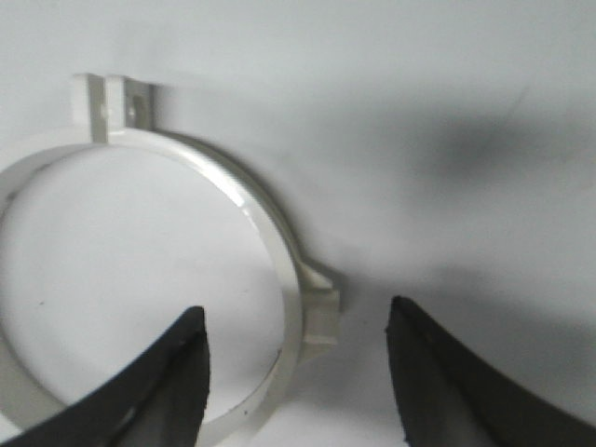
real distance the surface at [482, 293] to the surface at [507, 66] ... 2.9 inches
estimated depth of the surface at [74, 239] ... 6.4 inches
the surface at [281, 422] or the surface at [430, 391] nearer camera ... the surface at [430, 391]
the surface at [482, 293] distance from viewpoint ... 6.2 inches
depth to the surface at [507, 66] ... 5.7 inches
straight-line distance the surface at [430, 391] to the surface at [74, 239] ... 5.2 inches
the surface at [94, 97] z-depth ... 5.5 inches
